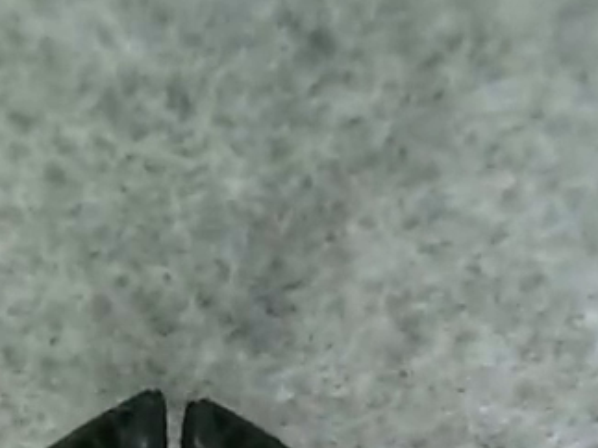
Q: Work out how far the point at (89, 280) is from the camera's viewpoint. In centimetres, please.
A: roughly 11.3 centimetres
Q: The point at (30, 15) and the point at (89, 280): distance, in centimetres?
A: roughly 3.5 centimetres
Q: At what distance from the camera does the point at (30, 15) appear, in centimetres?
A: roughly 9.8 centimetres
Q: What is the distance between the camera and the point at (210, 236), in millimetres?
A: roughly 111 millimetres
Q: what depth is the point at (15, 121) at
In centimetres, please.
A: roughly 10.3 centimetres
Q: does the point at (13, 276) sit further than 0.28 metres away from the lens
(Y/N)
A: N
